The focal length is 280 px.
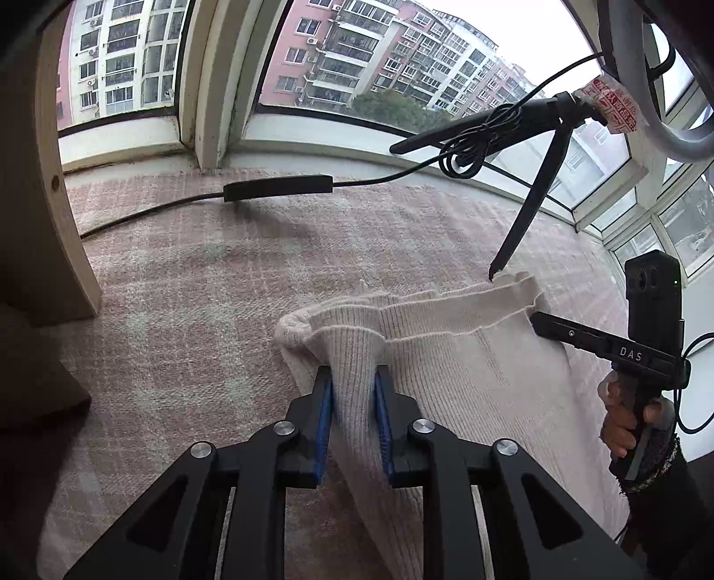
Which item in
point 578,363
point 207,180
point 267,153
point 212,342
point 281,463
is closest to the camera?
point 281,463

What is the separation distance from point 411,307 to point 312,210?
0.10m

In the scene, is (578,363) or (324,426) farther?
(578,363)

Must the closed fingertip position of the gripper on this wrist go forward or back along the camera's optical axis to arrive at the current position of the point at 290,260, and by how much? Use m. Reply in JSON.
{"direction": "forward", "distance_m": 0.027}

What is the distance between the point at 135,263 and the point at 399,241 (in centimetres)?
18.1

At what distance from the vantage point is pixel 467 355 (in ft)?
0.58

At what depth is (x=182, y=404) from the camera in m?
0.10

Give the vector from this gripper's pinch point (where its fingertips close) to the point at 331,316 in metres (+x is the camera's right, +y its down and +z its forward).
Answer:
(-0.012, -0.027, 0.016)

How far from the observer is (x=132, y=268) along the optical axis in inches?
4.47

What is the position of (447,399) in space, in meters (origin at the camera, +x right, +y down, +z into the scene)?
(0.057, 0.059, 0.153)

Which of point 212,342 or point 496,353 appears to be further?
point 496,353

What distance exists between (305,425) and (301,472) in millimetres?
18

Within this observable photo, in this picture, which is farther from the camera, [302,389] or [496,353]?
[496,353]

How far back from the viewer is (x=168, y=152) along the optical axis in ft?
0.50

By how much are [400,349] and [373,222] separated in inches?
3.96

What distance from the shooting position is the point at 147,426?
0.09 metres

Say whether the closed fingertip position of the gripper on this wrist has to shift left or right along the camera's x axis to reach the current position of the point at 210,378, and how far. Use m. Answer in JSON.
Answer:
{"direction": "left", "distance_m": 0.065}

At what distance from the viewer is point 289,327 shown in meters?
0.14

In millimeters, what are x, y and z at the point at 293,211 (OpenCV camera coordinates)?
(-41, -61, 176)

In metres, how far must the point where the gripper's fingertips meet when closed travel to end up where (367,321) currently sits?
0.04

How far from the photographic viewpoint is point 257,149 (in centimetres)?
18.6

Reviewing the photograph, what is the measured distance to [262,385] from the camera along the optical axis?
0.12 meters

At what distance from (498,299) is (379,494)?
0.625 feet

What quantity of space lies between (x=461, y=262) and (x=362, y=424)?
0.552ft

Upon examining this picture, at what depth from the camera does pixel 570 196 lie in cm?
51.2

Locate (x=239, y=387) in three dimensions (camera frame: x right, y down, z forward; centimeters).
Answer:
(-5.2, 3.9, 11.5)

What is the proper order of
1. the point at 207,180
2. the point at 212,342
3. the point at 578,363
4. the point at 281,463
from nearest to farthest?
the point at 281,463
the point at 212,342
the point at 207,180
the point at 578,363
